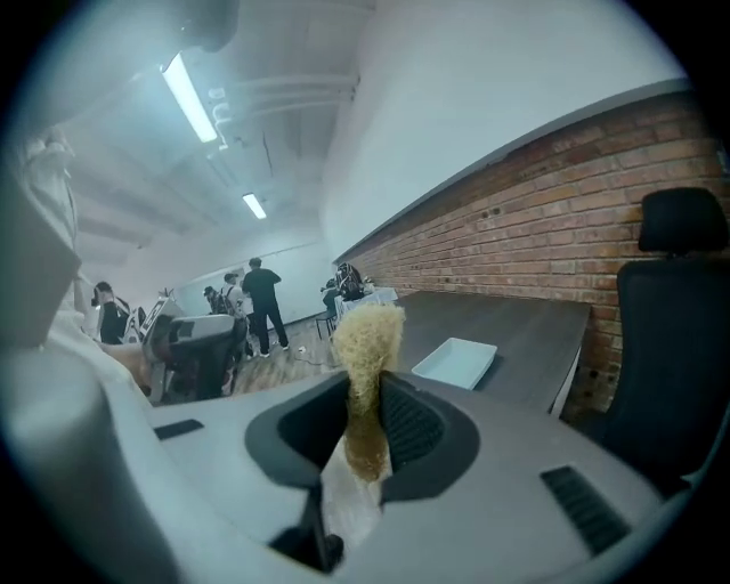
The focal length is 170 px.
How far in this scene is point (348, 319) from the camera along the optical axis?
11.1cm

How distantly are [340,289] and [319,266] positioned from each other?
9.093ft

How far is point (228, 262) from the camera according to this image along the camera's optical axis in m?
3.913

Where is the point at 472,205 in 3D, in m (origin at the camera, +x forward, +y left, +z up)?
(0.805, -0.604, 0.454)

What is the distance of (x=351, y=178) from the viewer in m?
1.863

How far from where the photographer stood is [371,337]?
104 mm

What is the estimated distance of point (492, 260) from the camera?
799 millimetres

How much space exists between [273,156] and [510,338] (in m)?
3.408

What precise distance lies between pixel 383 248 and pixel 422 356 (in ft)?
5.176

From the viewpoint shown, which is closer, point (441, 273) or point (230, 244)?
point (441, 273)

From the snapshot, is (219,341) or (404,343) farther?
(404,343)

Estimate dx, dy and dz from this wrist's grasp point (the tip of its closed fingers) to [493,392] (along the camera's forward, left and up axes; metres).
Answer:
(0.195, -0.303, -0.185)

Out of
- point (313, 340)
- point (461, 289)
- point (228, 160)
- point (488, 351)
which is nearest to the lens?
point (488, 351)

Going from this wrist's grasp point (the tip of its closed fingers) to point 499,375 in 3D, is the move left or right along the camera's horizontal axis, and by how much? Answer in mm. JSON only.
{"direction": "right", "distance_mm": 348}

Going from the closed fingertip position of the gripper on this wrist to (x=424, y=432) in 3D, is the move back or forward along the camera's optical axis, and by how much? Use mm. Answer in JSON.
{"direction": "back", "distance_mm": 44}

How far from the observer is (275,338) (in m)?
3.723

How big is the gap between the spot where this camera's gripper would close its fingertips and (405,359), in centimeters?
51.5

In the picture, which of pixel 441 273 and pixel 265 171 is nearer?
pixel 441 273

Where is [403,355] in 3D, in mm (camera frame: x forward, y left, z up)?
(590, -145, -242)

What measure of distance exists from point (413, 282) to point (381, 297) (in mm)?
453

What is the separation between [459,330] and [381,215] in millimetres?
1229

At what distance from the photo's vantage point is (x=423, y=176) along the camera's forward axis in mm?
893

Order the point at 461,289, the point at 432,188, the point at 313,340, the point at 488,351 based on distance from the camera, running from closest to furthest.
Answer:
the point at 488,351, the point at 432,188, the point at 461,289, the point at 313,340

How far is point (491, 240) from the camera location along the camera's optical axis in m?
0.771

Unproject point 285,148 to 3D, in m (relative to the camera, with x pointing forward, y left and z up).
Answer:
(2.079, 1.179, 2.129)

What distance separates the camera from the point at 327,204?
3355 millimetres

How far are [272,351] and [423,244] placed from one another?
10.560 ft
